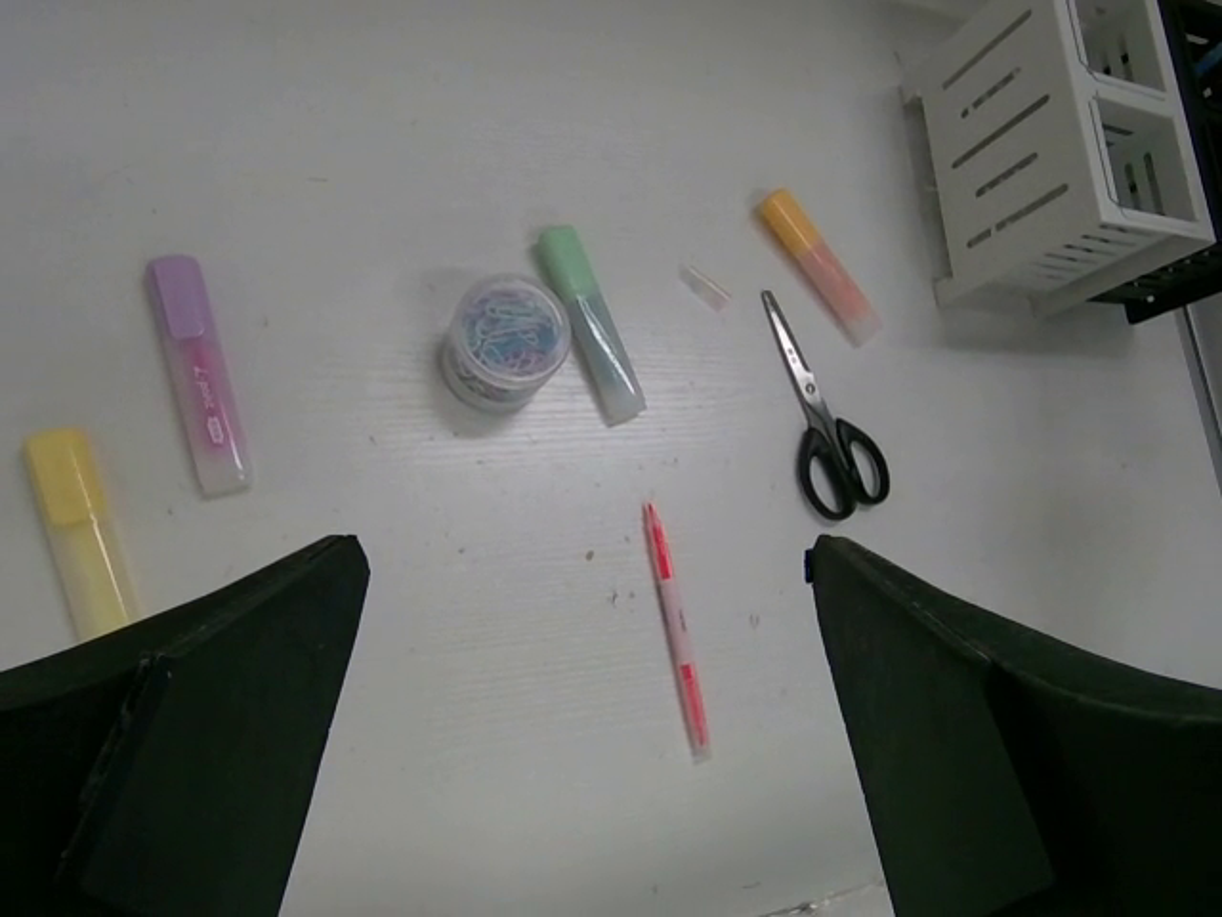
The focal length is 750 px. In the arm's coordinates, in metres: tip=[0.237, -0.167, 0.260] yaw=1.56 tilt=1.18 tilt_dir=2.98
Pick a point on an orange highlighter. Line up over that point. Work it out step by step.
Orange highlighter: pixel (783, 214)
Where the gripper would land: (432, 621)
Offset right in the image: about 0.209 m
Offset up in the image: about 0.265 m
Image right, in the arm's axes = (cos(yaw), sin(yaw)) = (cos(1.56), sin(1.56)) = (0.011, 1.000)
Image up, in the arm's axes = (-sin(yaw), cos(yaw)) = (-1.000, 0.011)
Move = offset right * image right + offset up * image up = 0.209 * (0.011, 1.000) + 0.265 * (-1.000, 0.011) = (-0.263, 0.212) m
New position = tip + move = (0.237, -0.167) + (-0.263, 0.212) = (-0.026, 0.045) m
Distance to move = sqrt((-0.263)^2 + 0.212^2) = 0.338 m
Lined up to begin with (within 0.02 m)? 0.338 >= 0.02, so no
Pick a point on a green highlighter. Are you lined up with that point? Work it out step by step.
Green highlighter: pixel (566, 266)
Where the gripper would land: (432, 621)
Offset right in the image: about 0.061 m
Offset up in the image: about 0.199 m
Image right, in the arm's axes = (cos(yaw), sin(yaw)) = (cos(1.56), sin(1.56)) = (0.011, 1.000)
Image up, in the arm's axes = (-sin(yaw), cos(yaw)) = (-1.000, 0.011)
Move = offset right * image right + offset up * image up = 0.061 * (0.011, 1.000) + 0.199 * (-1.000, 0.011) = (-0.198, 0.063) m
New position = tip + move = (0.237, -0.167) + (-0.198, 0.063) = (0.039, -0.104) m
Distance to move = sqrt((-0.198)^2 + 0.063^2) = 0.208 m
Lined up (within 0.02 m)? 0.208 >= 0.02, so no
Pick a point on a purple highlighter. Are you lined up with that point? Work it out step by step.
Purple highlighter: pixel (176, 277)
Where the gripper would land: (432, 621)
Offset right in the image: about -0.133 m
Offset up in the image: about 0.158 m
Image right, in the arm's axes = (cos(yaw), sin(yaw)) = (cos(1.56), sin(1.56)) = (0.011, 1.000)
Image up, in the arm's axes = (-sin(yaw), cos(yaw)) = (-1.000, 0.011)
Move = offset right * image right + offset up * image up = -0.133 * (0.011, 1.000) + 0.158 * (-1.000, 0.011) = (-0.159, -0.131) m
New position = tip + move = (0.237, -0.167) + (-0.159, -0.131) = (0.078, -0.298) m
Distance to move = sqrt((-0.159)^2 + (-0.131)^2) = 0.206 m
Lined up (within 0.02 m)? 0.206 >= 0.02, so no
